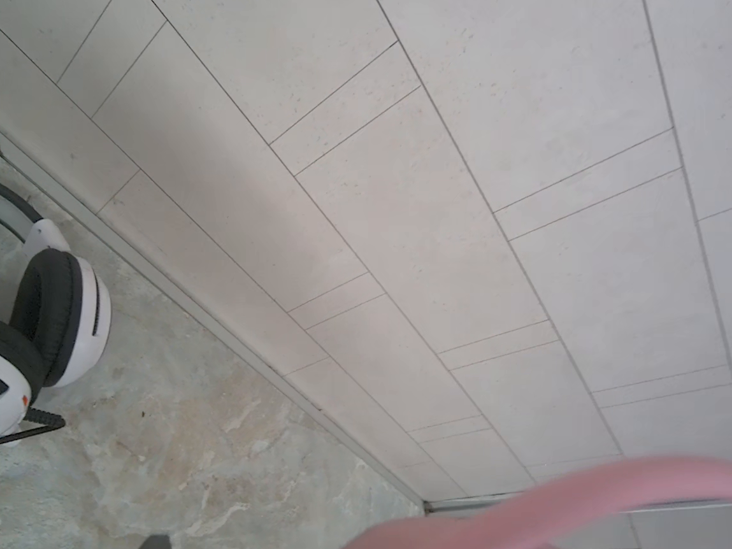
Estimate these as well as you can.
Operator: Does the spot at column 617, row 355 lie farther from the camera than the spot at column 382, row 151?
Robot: yes
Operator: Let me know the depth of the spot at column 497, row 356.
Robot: 58.8 cm
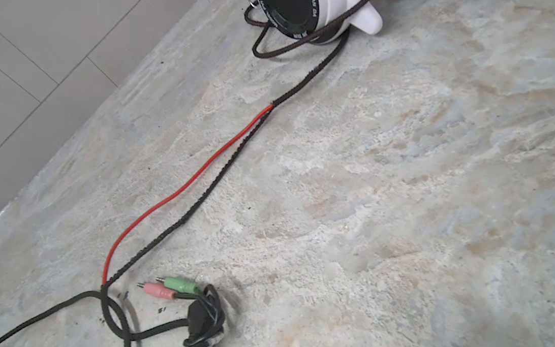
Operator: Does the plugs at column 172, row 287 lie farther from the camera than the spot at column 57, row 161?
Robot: no
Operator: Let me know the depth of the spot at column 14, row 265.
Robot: 39.6 cm
